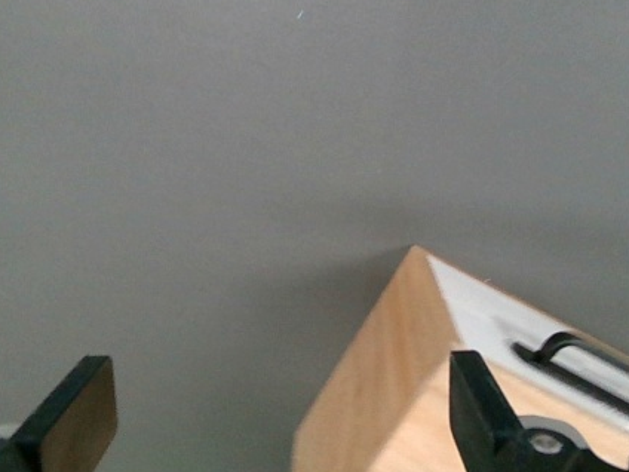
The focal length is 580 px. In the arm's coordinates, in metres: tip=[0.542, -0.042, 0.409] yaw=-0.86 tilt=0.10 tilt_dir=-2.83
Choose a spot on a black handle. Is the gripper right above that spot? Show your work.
Black handle: at (561, 340)
Spot straight below the gripper: (326, 158)
Gap right in the image: about 0.184 m
Gap up in the image: about -0.122 m
Image right, in the arm's axes = (cos(yaw), sin(yaw)) = (cos(-0.86), sin(-0.86)) = (0.652, -0.758)
Image up, in the arm's axes = (-sin(yaw), cos(yaw)) = (0.758, 0.652)
Move = gap right * image right + gap up * image up = 0.184 * (0.652, -0.758) + (-0.122) * (0.758, 0.652) = (0.027, -0.219) m
Goal = tip + move = (0.542, -0.042) + (0.027, -0.219) = (0.569, -0.261) m
Distance to move = sqrt(0.027^2 + (-0.219)^2) = 0.221 m
Lined up (within 0.02 m)? 0.221 >= 0.02, so no
